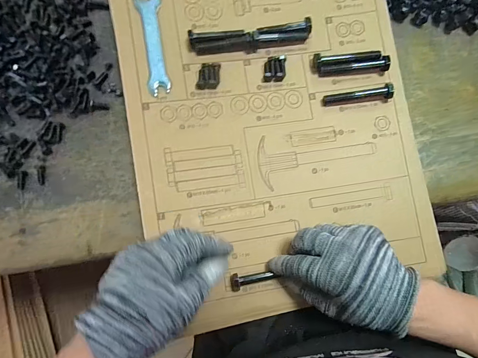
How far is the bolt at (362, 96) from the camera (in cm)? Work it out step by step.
Edge pixels: (321, 104), (394, 90)
Physical size: about 8.2 cm
Apparent size = sqrt((394 - 321)^2 + (104 - 90)^2) = 74 px
Focal length: about 290 px
Distance = focal length * physical size / apparent size = 290 * 8.2 / 74 = 32.1 cm
